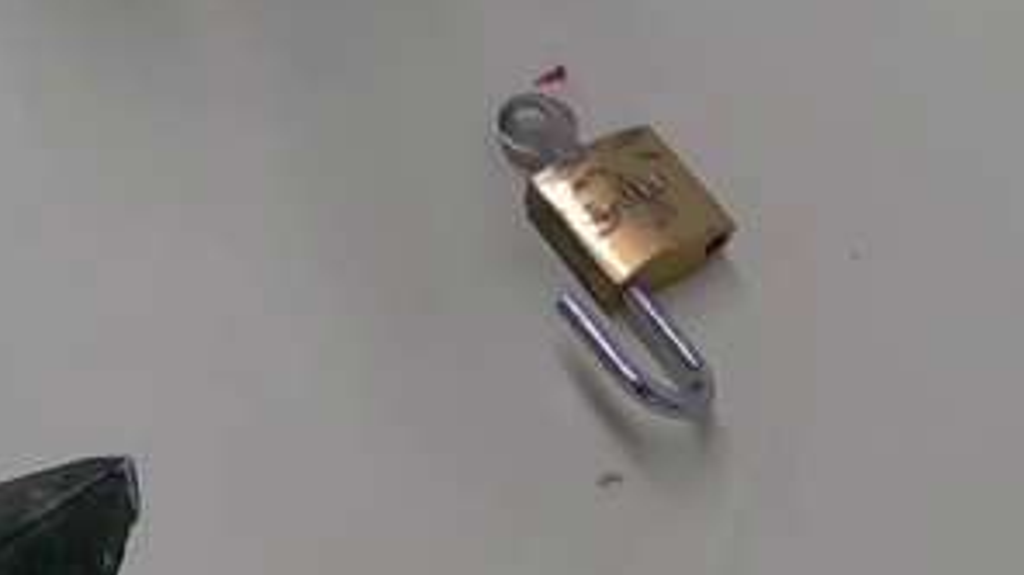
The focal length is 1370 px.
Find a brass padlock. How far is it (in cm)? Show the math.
Location: (617, 206)
Edges: (570, 270), (728, 216)
Size in pixels = √((728 − 570)² + (270 − 216)²) = 167 px
Actual size ≈ 2.5 cm
Depth = focal length × actual size / size in pixels = 1370 × 2.5 / 167 = 20.5 cm
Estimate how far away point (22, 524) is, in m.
0.08
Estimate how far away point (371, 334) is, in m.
0.20
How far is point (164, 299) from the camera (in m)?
0.20
